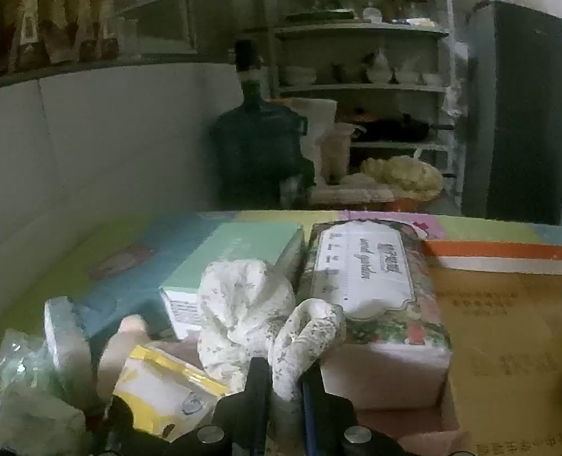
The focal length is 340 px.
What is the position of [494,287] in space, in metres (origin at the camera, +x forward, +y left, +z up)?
(0.244, -0.180, -0.044)

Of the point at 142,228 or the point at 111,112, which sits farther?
the point at 111,112

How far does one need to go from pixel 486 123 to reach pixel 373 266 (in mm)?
1854

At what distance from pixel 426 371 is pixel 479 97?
202.0cm

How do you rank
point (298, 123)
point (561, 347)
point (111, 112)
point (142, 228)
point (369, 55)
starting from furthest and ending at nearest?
point (369, 55) → point (298, 123) → point (111, 112) → point (142, 228) → point (561, 347)

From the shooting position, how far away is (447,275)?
26.5 cm

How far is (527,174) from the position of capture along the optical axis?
60.60 inches

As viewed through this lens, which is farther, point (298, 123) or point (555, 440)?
point (298, 123)

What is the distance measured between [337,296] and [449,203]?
1.148 metres

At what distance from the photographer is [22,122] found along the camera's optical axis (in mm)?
342

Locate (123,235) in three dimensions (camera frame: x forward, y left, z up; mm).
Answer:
(440, 219, -5)

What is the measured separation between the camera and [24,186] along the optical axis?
13.89 inches

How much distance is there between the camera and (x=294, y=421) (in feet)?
0.309

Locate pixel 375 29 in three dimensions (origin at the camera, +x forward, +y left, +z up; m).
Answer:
(1.619, -0.507, 1.129)

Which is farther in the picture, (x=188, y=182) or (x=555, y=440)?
(x=188, y=182)

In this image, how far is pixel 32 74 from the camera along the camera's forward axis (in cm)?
34.4

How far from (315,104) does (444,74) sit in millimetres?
1004

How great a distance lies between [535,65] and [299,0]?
1424mm

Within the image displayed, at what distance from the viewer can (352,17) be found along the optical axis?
157.9cm

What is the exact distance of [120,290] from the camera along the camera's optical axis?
31.2 cm

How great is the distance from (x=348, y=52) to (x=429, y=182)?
1.160 metres

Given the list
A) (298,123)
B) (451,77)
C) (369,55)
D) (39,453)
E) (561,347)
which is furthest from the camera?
(369,55)

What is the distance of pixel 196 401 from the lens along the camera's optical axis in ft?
0.452
